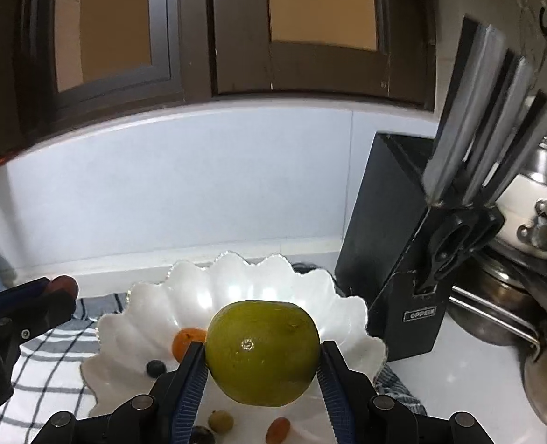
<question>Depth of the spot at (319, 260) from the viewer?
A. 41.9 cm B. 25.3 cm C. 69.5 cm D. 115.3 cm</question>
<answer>A. 41.9 cm</answer>
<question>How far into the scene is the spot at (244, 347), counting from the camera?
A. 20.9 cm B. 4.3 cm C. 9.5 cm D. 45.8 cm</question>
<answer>C. 9.5 cm</answer>
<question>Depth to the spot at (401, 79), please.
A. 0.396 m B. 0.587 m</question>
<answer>A. 0.396 m</answer>
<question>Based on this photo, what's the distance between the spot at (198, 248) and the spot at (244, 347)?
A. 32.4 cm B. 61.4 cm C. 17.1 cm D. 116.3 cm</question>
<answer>A. 32.4 cm</answer>
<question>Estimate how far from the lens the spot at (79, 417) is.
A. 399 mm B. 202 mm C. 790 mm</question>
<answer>B. 202 mm</answer>
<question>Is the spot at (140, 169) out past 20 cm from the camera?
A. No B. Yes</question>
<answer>B. Yes</answer>
